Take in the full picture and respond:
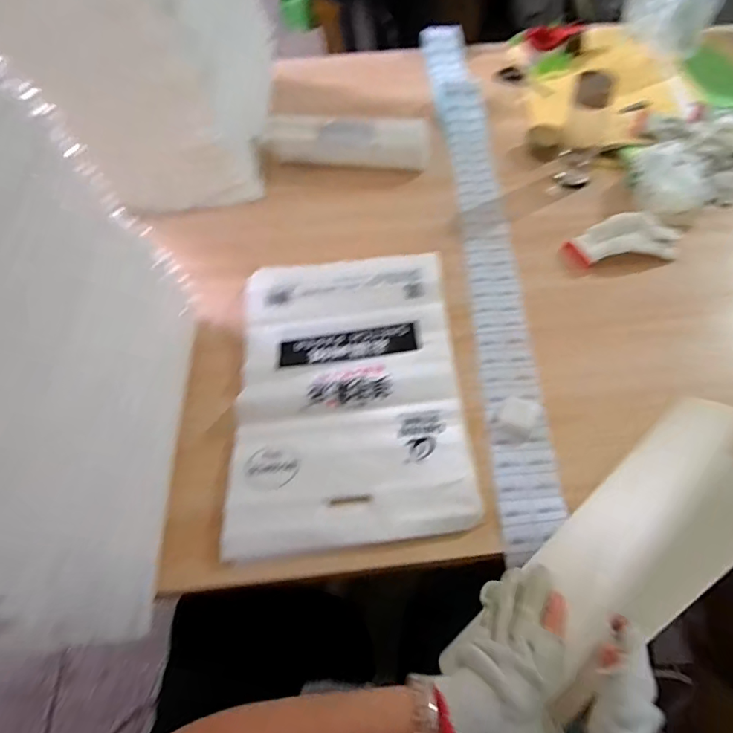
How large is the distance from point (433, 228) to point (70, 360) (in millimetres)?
577

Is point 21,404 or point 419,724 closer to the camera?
point 419,724

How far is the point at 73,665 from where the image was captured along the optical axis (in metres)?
1.288

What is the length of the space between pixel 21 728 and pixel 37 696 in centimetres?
6.0

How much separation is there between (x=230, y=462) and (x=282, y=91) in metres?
0.883

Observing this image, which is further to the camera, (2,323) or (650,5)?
(650,5)

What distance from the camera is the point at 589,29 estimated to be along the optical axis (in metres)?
1.005

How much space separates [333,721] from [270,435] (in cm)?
34.1

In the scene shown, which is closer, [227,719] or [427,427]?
[227,719]

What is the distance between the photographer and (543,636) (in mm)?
408

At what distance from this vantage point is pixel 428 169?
3.015 ft

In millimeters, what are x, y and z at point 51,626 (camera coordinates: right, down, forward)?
(-266, 225, 472)

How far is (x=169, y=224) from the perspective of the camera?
91.4 cm

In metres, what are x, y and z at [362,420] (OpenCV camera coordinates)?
(0.002, 0.070, 0.645)

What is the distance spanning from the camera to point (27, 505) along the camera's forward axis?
458 millimetres

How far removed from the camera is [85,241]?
0.556 m

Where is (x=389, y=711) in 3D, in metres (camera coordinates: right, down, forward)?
(0.022, 0.265, 0.379)

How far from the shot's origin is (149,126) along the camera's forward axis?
0.780 m

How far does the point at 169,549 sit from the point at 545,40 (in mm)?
1229

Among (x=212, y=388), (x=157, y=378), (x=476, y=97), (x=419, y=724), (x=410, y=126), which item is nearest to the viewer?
(x=419, y=724)

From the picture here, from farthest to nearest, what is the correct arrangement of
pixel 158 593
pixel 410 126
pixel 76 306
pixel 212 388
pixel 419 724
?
pixel 410 126 → pixel 212 388 → pixel 158 593 → pixel 76 306 → pixel 419 724

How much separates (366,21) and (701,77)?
49.01 inches

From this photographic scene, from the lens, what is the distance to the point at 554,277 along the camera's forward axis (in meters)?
0.737
